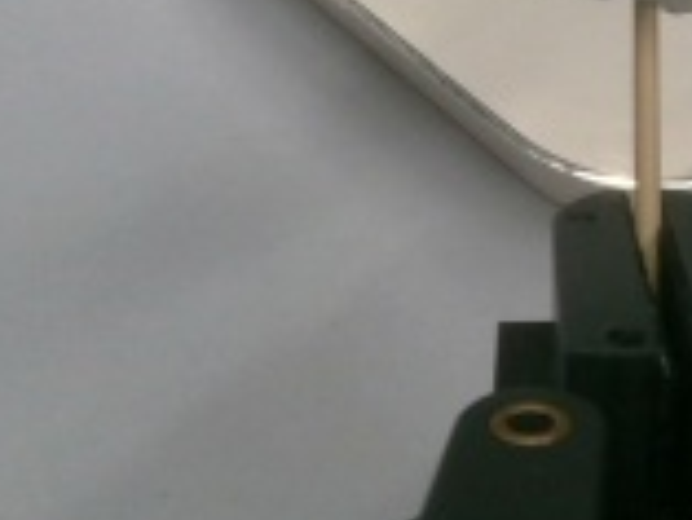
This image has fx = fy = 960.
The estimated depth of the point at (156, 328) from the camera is 15.7 cm.
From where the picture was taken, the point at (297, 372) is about 15.1 cm away.
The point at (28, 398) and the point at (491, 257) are 7.3 cm apart.
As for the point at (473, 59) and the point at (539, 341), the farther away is the point at (473, 59).
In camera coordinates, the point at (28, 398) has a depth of 15.2 cm.
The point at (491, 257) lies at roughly 16.0 cm from the camera.
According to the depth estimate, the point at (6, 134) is 18.1 cm from the camera.
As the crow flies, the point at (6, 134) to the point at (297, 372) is 7.1 cm.
